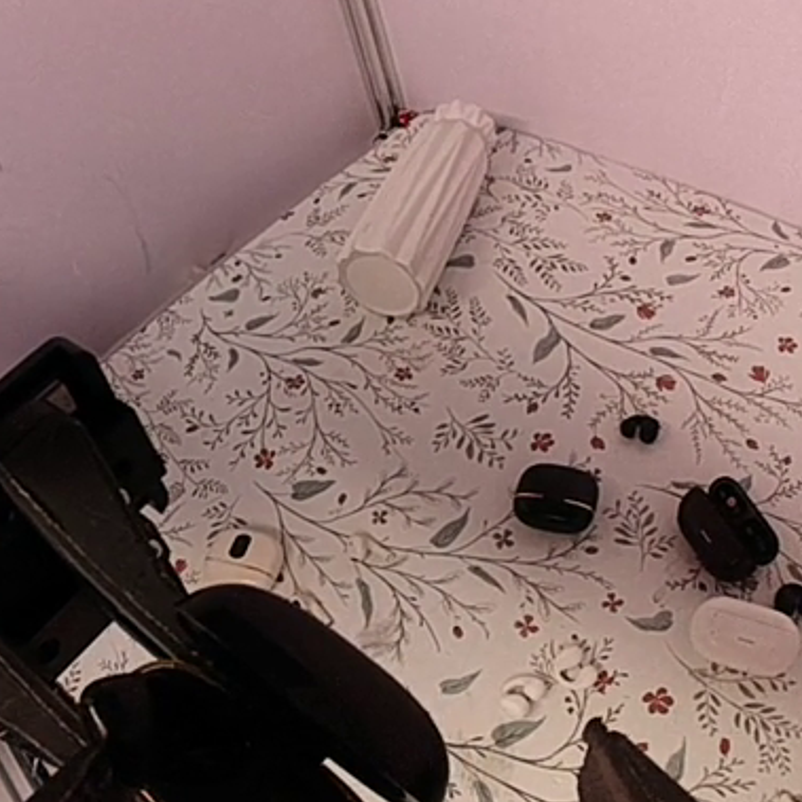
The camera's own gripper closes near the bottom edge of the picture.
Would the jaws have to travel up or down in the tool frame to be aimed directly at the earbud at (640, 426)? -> down
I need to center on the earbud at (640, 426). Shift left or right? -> right
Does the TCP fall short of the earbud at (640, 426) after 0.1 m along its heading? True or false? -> true
